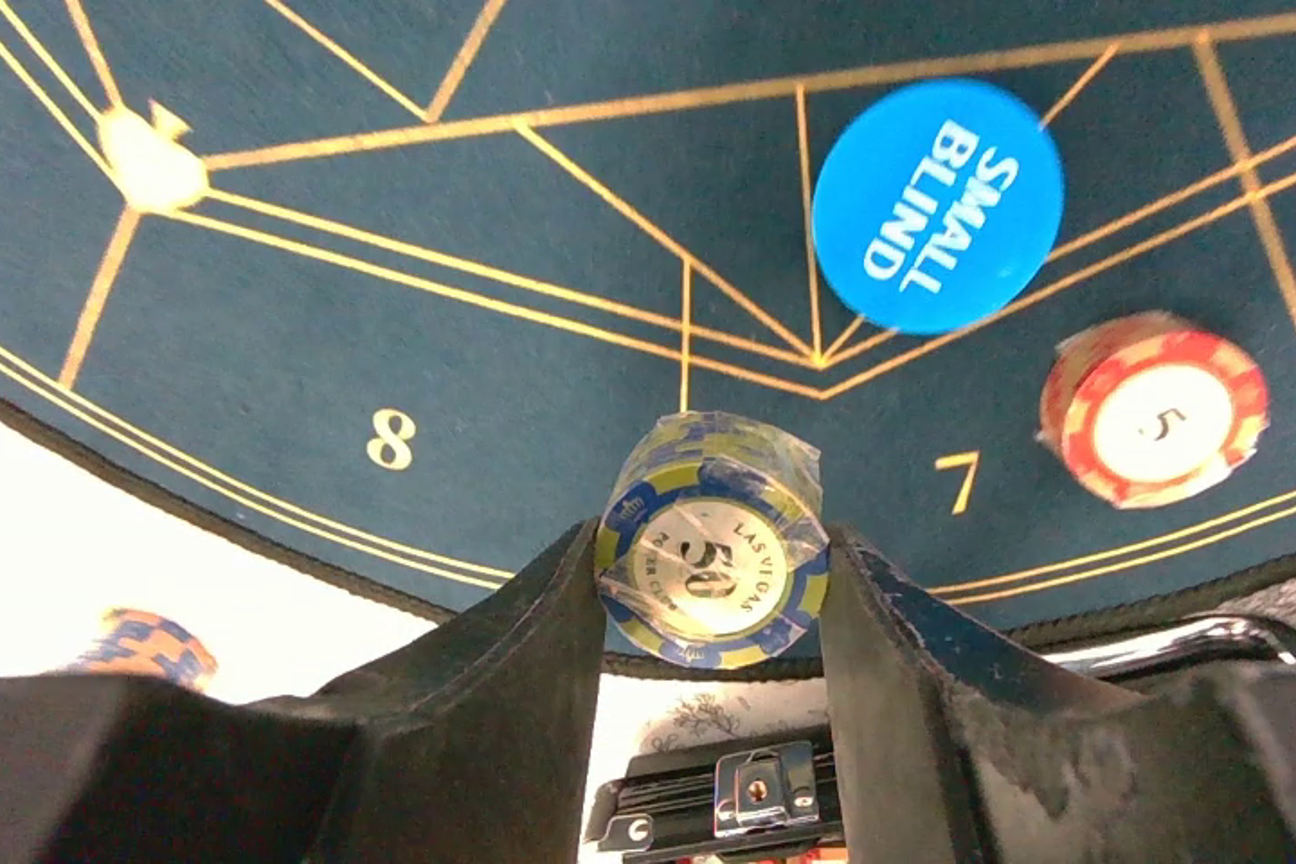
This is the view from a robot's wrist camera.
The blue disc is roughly 5cm across.
